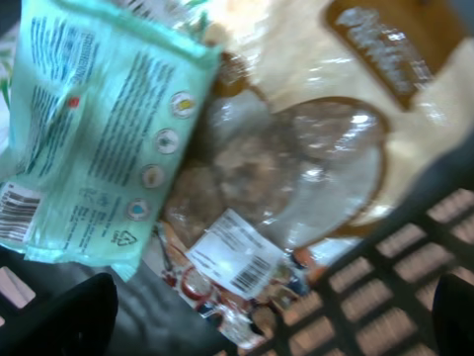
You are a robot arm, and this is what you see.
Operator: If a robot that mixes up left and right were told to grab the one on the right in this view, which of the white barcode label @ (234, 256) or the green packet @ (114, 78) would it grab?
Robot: The green packet
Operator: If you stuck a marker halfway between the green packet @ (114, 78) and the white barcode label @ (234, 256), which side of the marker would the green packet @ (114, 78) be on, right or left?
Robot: Left
